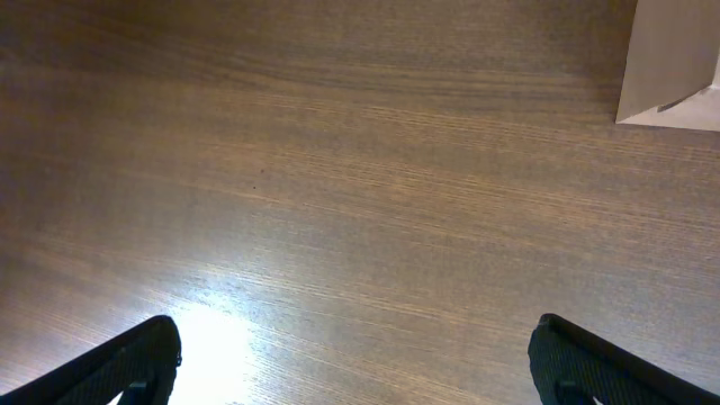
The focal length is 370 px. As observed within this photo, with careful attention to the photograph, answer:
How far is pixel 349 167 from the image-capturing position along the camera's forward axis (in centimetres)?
31.4

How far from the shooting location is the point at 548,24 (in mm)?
276

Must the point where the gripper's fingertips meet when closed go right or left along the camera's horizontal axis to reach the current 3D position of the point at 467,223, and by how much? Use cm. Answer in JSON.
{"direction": "right", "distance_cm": 8.5}

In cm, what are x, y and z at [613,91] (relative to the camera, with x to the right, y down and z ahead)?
(18.5, -8.3, 26.6)

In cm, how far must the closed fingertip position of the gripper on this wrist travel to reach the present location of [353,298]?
22.5

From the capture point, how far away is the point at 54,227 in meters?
0.394

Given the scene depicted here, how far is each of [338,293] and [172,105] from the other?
243 millimetres

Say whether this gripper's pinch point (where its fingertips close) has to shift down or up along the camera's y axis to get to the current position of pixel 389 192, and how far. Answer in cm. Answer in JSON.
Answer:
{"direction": "up", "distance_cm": 4.3}

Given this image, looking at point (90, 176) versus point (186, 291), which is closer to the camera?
point (186, 291)

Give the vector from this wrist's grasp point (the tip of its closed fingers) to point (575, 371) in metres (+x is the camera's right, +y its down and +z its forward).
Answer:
(0.047, 0.002, -0.018)

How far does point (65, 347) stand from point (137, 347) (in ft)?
1.430

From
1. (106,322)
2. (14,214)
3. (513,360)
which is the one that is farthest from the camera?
(14,214)

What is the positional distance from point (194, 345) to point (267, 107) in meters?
0.241

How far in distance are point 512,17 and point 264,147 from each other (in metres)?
0.232

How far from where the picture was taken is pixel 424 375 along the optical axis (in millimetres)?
302

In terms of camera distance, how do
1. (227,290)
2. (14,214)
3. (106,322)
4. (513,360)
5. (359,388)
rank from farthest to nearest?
(14,214)
(106,322)
(227,290)
(359,388)
(513,360)

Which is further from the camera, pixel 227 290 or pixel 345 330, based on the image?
pixel 227 290

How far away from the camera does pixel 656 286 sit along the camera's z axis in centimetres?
26.1

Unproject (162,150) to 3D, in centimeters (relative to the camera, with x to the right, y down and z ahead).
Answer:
(-19.7, -5.3, 36.0)

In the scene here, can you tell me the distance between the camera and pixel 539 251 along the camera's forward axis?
27.9 centimetres

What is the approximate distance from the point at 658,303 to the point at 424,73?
24.4 cm

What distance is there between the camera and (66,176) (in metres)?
0.389

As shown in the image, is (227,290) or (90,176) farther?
(90,176)

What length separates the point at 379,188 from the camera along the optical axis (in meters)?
0.308

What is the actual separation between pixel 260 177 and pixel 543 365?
0.288 meters

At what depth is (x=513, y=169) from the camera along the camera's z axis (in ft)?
0.929

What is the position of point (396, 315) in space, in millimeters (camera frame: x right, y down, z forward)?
(29, 94, 307)
